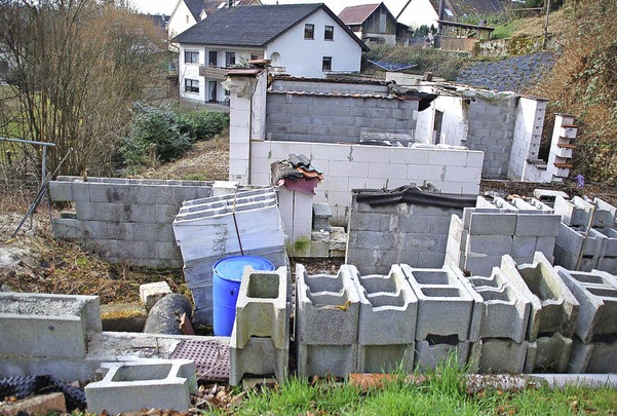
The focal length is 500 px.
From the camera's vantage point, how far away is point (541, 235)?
5487 millimetres

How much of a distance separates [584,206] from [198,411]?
4791mm

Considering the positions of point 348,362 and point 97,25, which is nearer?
point 348,362

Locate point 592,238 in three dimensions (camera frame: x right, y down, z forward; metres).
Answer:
(3.06, 0.33, 5.37)

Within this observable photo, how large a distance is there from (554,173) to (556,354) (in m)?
10.1

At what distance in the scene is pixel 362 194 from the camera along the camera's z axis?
6592 mm

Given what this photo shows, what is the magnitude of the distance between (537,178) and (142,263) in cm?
1029

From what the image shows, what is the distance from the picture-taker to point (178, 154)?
18780mm

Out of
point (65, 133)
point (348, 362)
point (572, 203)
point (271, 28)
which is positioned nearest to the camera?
point (348, 362)

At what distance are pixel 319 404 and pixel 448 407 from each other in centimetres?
85

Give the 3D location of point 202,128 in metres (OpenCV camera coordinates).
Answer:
(-4.70, -3.51, 22.18)

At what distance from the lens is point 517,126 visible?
13846 mm

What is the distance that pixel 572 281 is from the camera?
13.4 feet

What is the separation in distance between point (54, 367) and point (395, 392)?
2.72 metres

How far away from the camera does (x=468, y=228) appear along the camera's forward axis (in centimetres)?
558

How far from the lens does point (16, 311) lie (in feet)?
13.8

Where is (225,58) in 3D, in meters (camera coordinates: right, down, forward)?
(-6.18, -11.14, 37.07)

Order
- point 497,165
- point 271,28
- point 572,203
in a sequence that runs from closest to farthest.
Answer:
point 572,203 < point 497,165 < point 271,28

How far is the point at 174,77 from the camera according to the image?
125ft

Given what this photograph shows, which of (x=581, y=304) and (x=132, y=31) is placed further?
(x=132, y=31)

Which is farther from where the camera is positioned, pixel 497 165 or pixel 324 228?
pixel 497 165

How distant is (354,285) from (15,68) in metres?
9.42

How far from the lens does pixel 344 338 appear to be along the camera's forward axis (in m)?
3.69
